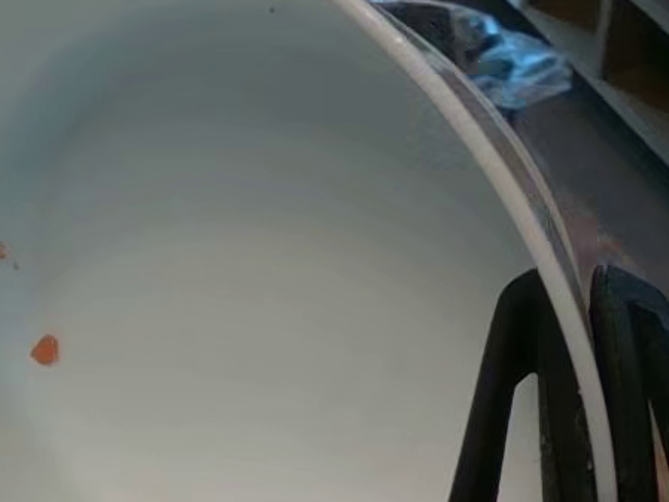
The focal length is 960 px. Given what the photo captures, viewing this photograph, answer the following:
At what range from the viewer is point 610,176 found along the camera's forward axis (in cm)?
122.4

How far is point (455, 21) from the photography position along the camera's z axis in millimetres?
947

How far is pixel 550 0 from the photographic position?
1.284 m

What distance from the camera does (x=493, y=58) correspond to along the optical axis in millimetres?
885

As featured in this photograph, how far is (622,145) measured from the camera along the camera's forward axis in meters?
1.268

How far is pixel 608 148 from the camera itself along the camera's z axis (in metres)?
1.265
